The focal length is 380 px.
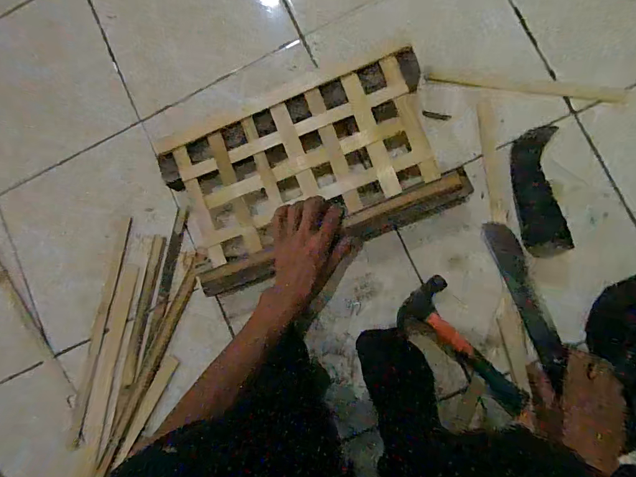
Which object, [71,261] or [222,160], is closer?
[222,160]

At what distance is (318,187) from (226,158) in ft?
0.466

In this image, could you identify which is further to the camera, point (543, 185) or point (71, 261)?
point (71, 261)

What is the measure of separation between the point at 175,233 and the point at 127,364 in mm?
220

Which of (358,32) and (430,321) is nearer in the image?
(430,321)

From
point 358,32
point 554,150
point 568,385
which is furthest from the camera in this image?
point 358,32

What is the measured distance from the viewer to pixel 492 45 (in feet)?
1.951

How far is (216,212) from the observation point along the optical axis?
1.826 feet

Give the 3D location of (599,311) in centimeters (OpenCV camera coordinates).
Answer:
(38.3, 10.0, 52.6)

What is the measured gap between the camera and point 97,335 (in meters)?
0.583

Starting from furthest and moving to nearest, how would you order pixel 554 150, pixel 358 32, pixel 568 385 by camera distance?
1. pixel 358 32
2. pixel 554 150
3. pixel 568 385

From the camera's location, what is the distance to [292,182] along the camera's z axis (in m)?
0.544

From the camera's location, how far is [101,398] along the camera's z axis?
0.571m

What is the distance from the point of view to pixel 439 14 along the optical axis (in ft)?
1.998

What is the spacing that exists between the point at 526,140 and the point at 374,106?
228mm

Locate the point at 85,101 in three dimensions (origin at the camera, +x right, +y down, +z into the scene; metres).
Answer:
(-0.387, -0.227, 0.620)

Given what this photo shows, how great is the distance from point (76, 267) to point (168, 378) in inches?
9.76

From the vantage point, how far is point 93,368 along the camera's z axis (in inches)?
22.82

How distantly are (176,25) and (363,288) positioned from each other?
568 mm

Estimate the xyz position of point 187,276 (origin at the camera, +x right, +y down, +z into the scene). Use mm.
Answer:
(-209, 61, 590)

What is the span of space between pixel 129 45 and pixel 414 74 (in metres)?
0.495

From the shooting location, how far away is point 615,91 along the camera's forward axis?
21.93 inches

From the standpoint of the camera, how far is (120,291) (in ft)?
1.945
